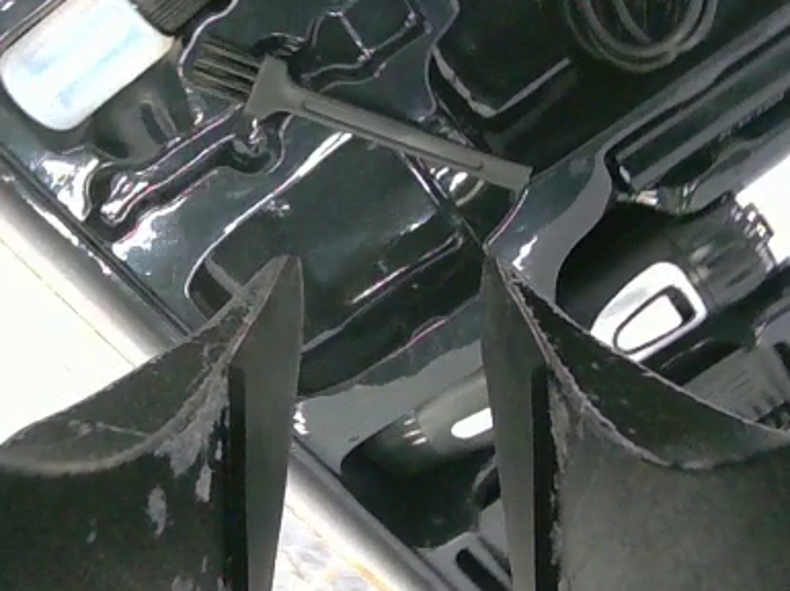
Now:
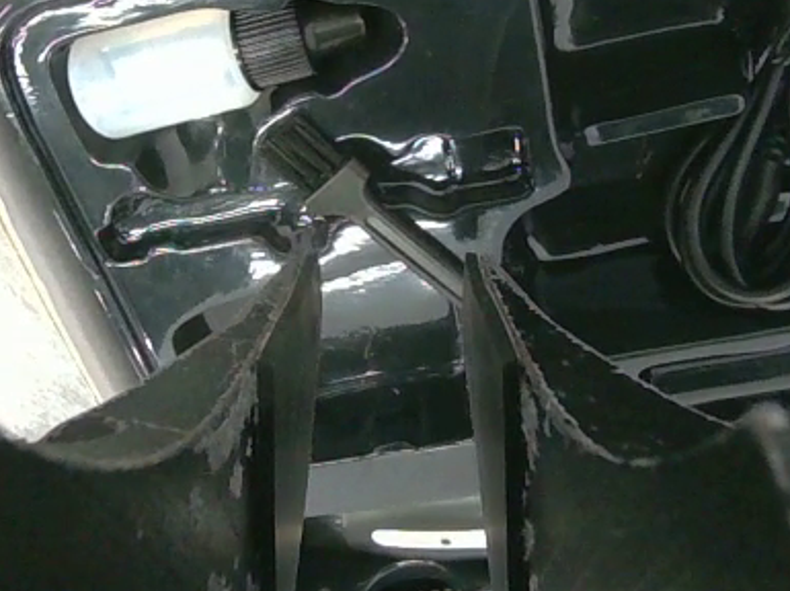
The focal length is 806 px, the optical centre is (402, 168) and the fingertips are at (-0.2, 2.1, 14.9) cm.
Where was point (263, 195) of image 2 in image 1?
[214, 130]
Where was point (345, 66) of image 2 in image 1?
out of view
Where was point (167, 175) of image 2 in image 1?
[124, 143]
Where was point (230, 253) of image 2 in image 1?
[205, 190]
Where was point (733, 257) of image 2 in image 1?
[636, 26]
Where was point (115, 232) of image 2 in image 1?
[102, 216]
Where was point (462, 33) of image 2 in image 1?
out of view
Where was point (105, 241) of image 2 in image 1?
[96, 226]
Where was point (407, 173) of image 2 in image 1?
[320, 55]
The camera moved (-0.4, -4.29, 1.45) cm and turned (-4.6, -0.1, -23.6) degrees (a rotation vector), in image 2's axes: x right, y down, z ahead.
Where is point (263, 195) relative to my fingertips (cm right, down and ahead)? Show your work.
Same point in image 1: (214, 130)
Lens distortion: small
Without the rotation = (214, 130) rotated by (4.6, 0.1, 23.6) degrees = (258, -6)
Parallax in y = -6 - 195 = -201 px
Pixels from centre = -6 - 168 = -174 px
Depth = (focal length * move down - pixels from centre * move ahead) / parallax = (806 * (-4.29) - (-174) * 1.45) / (-201) = (-3457.74 - (-252.3)) / (-201) = -3205.44 / (-201) = 15.9 cm
Right of the camera = (x - centre x) * depth / focal length = (263 - 402) * 15.9 / 806 = -2.7 cm
Down from the camera = (y - centre y) * depth / focal length = (195 - 168) * 15.9 / 806 = 0.5 cm
From the fingertips = (right, down, depth) - fingertips = (-2.7, 0.5, 15.9) - (-0.2, 2.1, 14.9) = (-2.5, -1.6, 1.0) cm
Is that point where the fingertips would close? no
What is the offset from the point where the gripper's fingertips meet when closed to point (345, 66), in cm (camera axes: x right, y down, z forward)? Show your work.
Same point in image 1: out of view, so can't triangulate
Depth ~ 14.3 cm
Right of the camera = (x - centre x) * depth / focal length = (345 - 402) * 14.3 / 806 = -1.0 cm
Down from the camera = (y - centre y) * depth / focal length = (66 - 168) * 14.3 / 806 = -1.8 cm
From the fingertips = (right, down, depth) - fingertips = (-1.0, -1.8, 14.3) - (-0.2, 2.1, 14.9) = (-0.8, -3.9, -0.6) cm
Is that point where the fingertips would close? no
